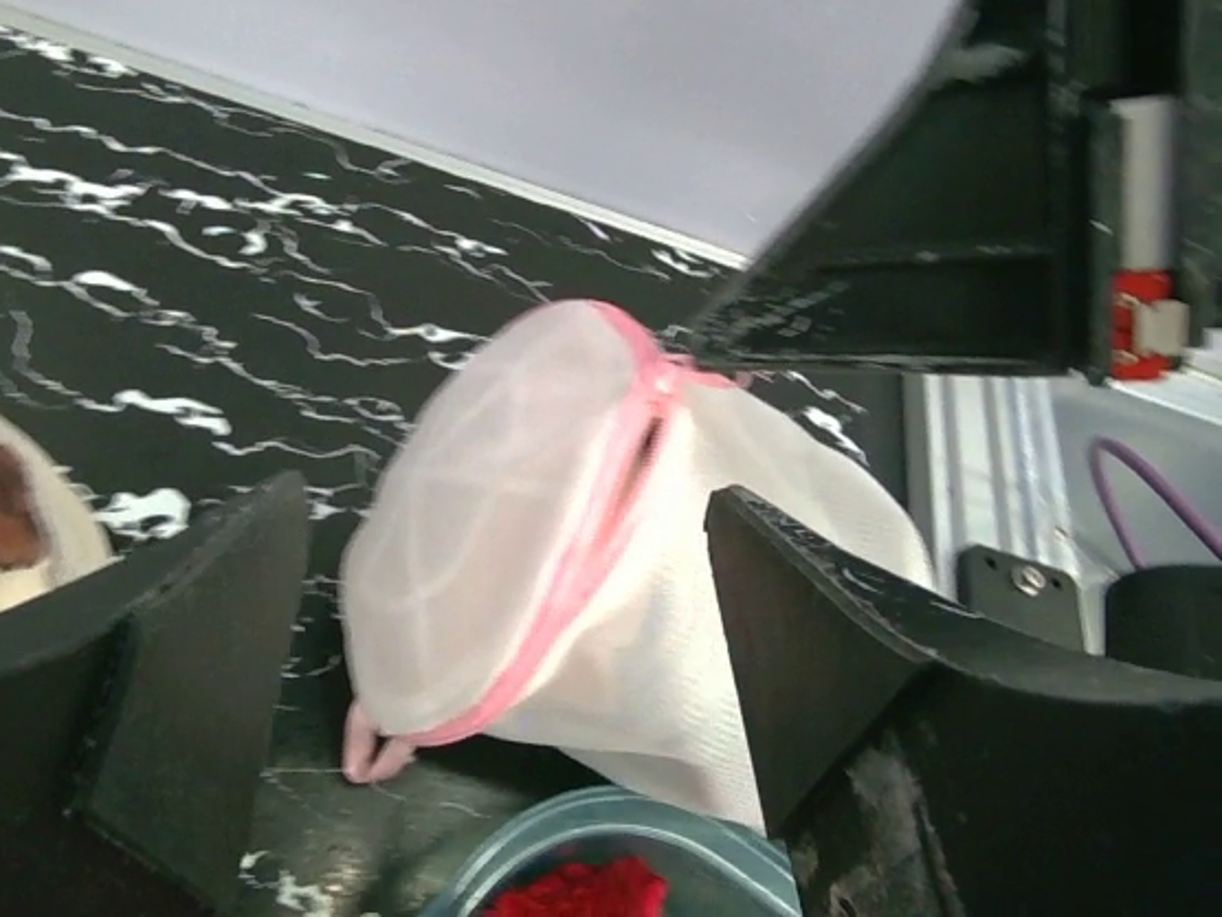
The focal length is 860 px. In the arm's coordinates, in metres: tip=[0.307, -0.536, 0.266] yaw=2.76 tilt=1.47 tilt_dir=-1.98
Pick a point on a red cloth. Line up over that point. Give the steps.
Red cloth: pixel (603, 885)
Going straight down, the gripper lands at: (413, 703)
Gap right in the picture ≈ 0.074 m
Gap up in the picture ≈ -0.042 m
Picture right, in the arm's axes = (cos(yaw), sin(yaw)) = (cos(2.76), sin(2.76)) = (-0.928, 0.372)
Picture up, in the arm's axes = (-sin(yaw), cos(yaw)) = (-0.372, -0.928)
Move = gap right × picture right + gap up × picture up = 0.074 × (-0.928, 0.372) + (-0.042) × (-0.372, -0.928) = (-0.053, 0.067) m
Goal = tip + move = (0.307, -0.536) + (-0.053, 0.067) = (0.254, -0.469) m
Distance to move = √((-0.053)² + 0.067²) = 0.085 m
Lined up to begin with (within 0.02 m)? 0.085 ≥ 0.02, so no
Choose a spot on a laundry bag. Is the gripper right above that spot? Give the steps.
Laundry bag: pixel (530, 599)
Going straight down, the gripper lands at: (413, 703)
Gap right in the picture ≈ 0.022 m
Gap up in the picture ≈ 0.014 m
Picture right, in the arm's axes = (cos(yaw), sin(yaw)) = (cos(2.76), sin(2.76)) = (-0.928, 0.372)
Picture up, in the arm's axes = (-sin(yaw), cos(yaw)) = (-0.372, -0.928)
Move = gap right × picture right + gap up × picture up = 0.022 × (-0.928, 0.372) + 0.014 × (-0.372, -0.928) = (-0.026, -0.005) m
Goal = tip + move = (0.307, -0.536) + (-0.026, -0.005) = (0.281, -0.541) m
Distance to move = √((-0.026)² + (-0.005)²) = 0.026 m
Lined up (within 0.02 m)? 0.026 ≥ 0.02, so no
